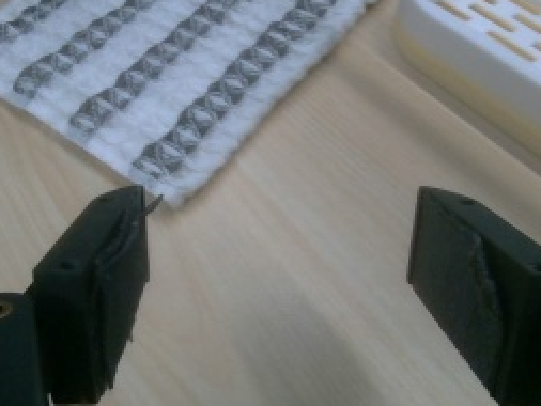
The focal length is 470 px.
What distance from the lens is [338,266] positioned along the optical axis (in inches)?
5.91

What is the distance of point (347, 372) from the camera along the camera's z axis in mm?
134

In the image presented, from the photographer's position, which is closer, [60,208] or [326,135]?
[60,208]

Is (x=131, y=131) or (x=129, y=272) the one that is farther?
(x=131, y=131)

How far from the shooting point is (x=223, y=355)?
0.134 m

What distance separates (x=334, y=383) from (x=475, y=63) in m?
0.125

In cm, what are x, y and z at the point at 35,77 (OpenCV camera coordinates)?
(-9.7, -5.2, 18.3)

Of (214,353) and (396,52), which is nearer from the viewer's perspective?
(214,353)

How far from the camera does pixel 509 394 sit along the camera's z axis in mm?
76

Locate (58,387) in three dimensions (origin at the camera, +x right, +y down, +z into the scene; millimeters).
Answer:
(-32, 28, 68)

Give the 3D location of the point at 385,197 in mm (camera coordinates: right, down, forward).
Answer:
(39, -2, 164)

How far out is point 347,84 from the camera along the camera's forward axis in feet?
0.628

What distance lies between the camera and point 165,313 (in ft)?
0.458

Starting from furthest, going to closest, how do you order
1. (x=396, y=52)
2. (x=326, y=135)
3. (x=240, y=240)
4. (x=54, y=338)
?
(x=396, y=52) → (x=326, y=135) → (x=240, y=240) → (x=54, y=338)

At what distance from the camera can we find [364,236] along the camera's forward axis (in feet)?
0.511

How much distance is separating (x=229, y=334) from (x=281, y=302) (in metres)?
0.018

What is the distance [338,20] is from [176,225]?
0.400ft

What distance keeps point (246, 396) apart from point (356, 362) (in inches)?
1.27

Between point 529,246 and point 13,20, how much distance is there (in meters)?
0.221

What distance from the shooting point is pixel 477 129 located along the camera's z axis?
18.1 centimetres

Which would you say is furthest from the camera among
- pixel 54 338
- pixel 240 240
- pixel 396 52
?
pixel 396 52

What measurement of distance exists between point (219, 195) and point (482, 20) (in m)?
0.135

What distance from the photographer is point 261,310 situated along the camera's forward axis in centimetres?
14.1
